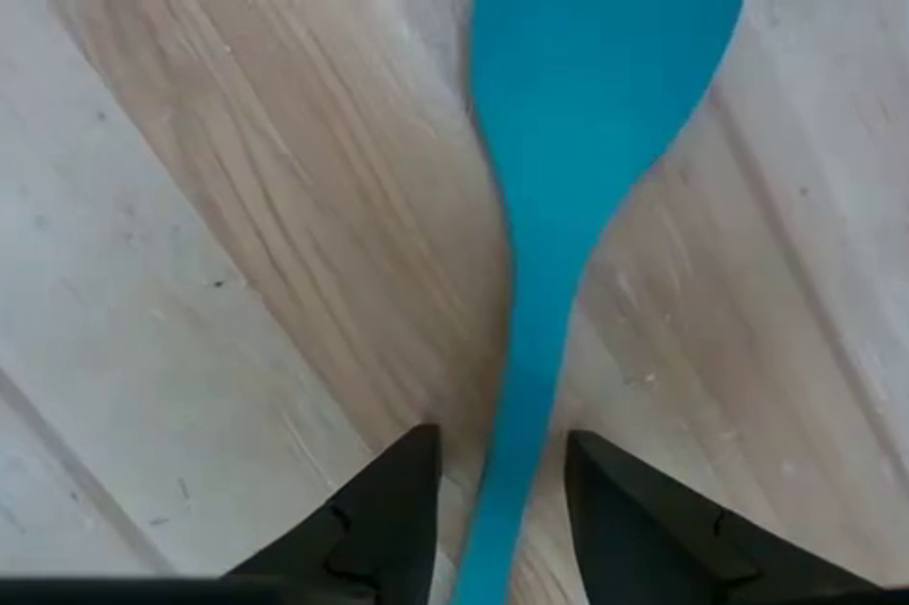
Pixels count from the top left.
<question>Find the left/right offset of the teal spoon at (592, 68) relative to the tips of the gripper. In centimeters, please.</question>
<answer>Right: 1.0 centimeters</answer>
